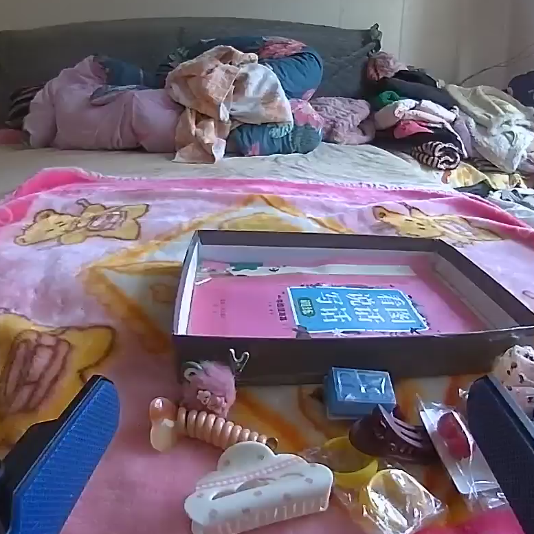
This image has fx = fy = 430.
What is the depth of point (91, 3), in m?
1.89
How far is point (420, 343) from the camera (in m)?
0.29
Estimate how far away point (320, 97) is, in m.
1.89
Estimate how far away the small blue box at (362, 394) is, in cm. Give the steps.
True span ≈ 4.6 cm
Endpoints: (323, 392), (394, 397)
Span in pixels = √((394 - 323)² + (397 - 392)²) = 71 px
Depth = focal length · true span / span in pixels = 430 · 4.6 / 71 = 27.9 cm
